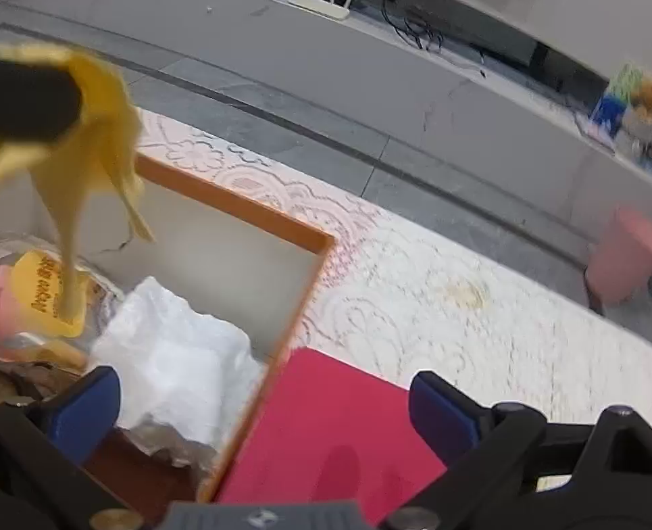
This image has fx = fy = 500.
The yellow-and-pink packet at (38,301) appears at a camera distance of 22.5 cm.
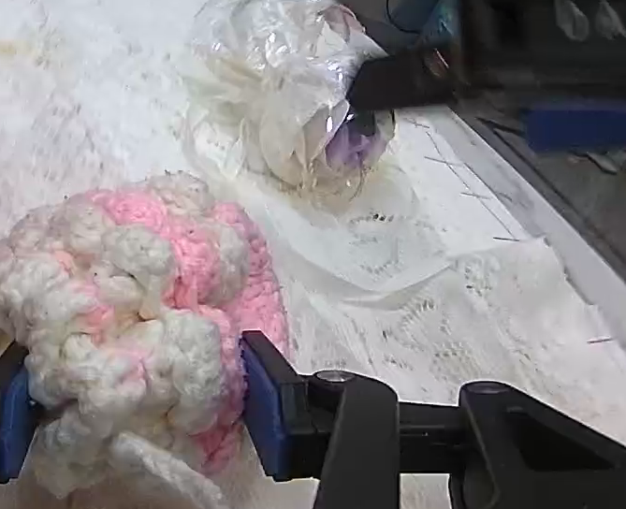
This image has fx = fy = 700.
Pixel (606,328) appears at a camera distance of 42.9 cm.
